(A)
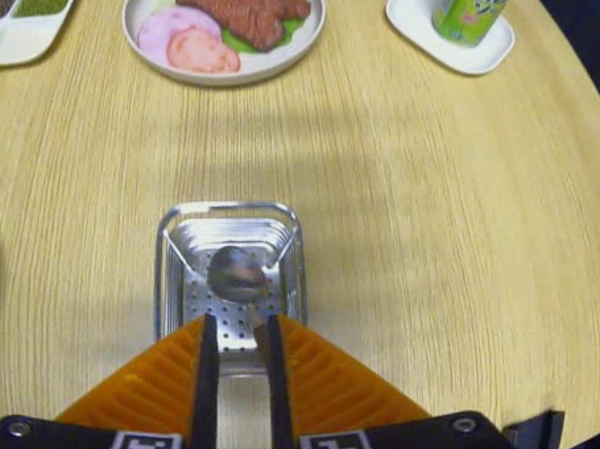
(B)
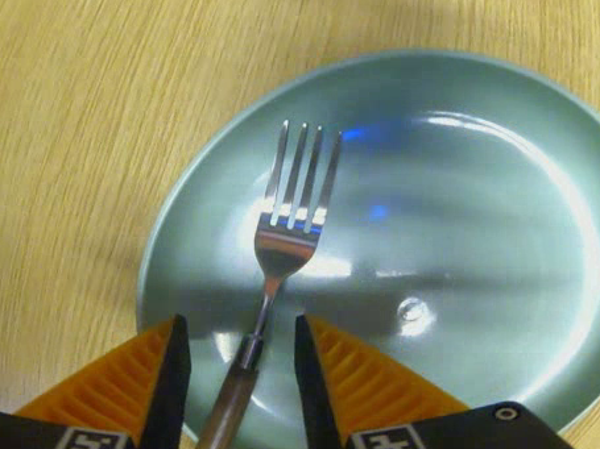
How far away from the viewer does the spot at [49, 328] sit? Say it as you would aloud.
twenty centimetres

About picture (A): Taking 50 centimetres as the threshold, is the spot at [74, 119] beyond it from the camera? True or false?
false

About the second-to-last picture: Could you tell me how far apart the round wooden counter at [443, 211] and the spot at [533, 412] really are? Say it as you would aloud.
twenty-two centimetres

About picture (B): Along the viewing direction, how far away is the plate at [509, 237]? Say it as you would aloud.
sixteen centimetres

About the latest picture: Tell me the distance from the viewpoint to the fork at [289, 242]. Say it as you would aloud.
seventeen centimetres

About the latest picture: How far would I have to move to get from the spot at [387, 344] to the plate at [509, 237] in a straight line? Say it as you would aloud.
seven centimetres

